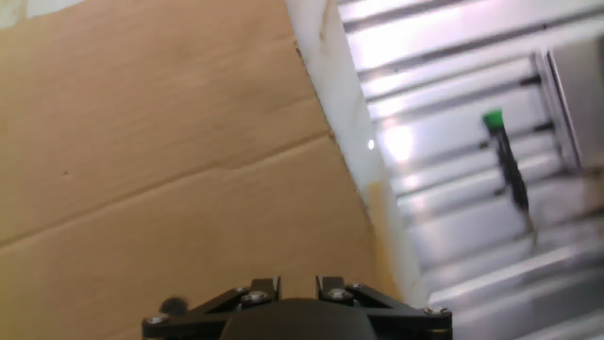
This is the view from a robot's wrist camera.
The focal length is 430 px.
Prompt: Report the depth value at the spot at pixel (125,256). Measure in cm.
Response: Somewhere near 30.3 cm.

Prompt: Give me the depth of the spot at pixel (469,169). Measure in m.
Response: 0.335 m.

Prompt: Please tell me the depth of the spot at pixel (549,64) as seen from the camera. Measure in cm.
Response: That's 32.9 cm.

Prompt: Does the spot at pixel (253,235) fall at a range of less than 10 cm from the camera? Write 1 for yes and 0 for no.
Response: 0

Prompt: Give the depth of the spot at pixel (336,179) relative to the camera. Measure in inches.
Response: About 12.5 in.

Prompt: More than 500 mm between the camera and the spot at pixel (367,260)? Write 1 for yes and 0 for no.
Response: 0

